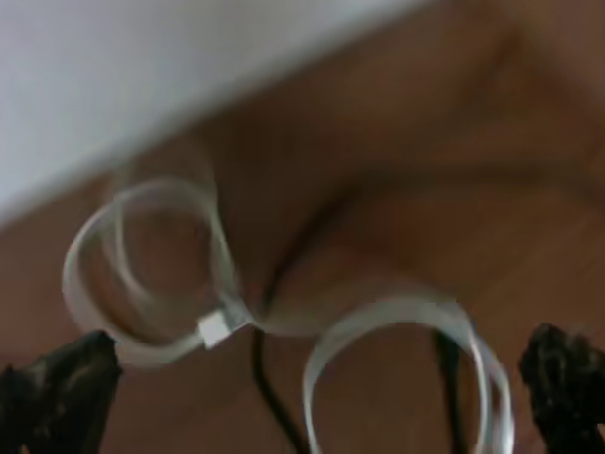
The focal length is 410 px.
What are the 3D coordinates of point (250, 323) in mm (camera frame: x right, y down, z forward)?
(-28, 52, 222)

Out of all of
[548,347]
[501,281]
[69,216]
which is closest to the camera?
[548,347]

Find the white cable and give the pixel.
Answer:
(213,331)

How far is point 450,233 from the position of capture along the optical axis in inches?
9.28

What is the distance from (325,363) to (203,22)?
0.194 meters

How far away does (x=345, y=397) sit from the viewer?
0.208 meters

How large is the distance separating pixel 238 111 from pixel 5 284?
0.561 feet

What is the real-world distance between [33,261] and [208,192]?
10.8 centimetres

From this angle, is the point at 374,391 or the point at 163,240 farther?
the point at 163,240

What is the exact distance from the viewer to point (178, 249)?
23.9 cm

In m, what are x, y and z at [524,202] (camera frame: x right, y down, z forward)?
(0.133, -0.015, 0.241)

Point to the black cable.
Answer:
(261,371)

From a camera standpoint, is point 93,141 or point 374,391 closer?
point 374,391

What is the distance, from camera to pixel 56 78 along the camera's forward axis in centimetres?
19.9

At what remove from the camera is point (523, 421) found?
0.659 feet

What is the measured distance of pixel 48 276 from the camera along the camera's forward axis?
235mm

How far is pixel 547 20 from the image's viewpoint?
26.3 centimetres

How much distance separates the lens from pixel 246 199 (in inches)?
9.77

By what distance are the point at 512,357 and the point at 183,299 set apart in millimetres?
179
